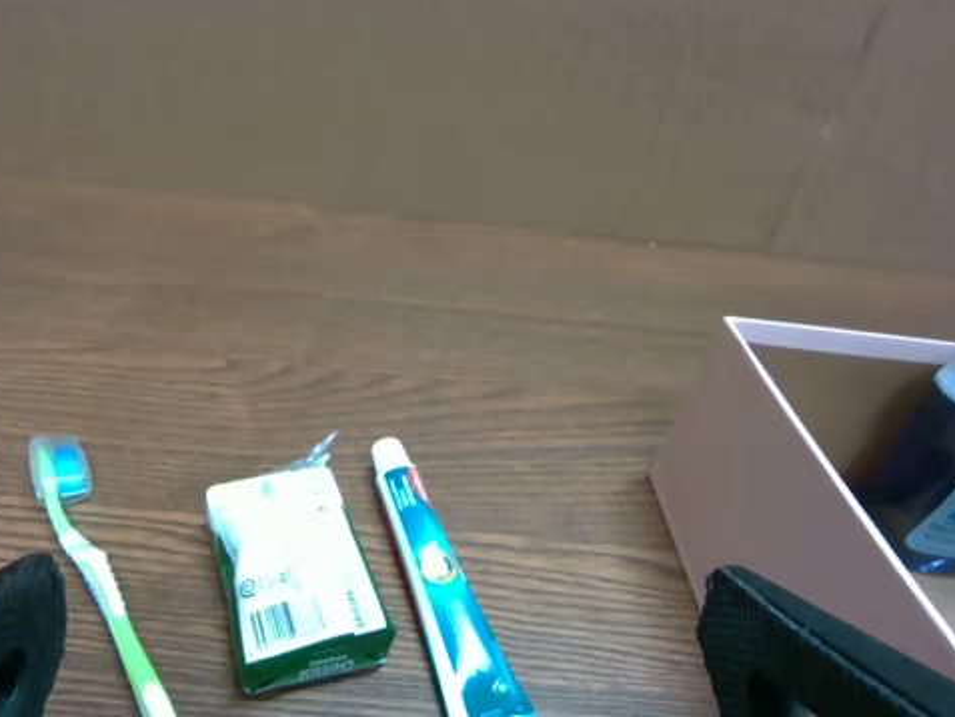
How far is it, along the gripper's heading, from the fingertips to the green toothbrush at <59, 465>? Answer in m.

0.18 m

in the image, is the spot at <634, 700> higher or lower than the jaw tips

lower

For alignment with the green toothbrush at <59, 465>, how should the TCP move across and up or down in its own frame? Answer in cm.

left: 15 cm; down: 10 cm

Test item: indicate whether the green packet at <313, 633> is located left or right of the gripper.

left

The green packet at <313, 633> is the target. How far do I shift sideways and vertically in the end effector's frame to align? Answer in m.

left: 0.03 m; down: 0.11 m

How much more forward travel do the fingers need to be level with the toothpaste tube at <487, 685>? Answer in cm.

9 cm

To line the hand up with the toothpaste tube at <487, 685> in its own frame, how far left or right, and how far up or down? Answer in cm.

right: 4 cm; down: 14 cm

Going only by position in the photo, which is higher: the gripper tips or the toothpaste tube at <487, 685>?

the gripper tips

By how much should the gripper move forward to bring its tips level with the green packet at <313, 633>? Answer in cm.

9 cm

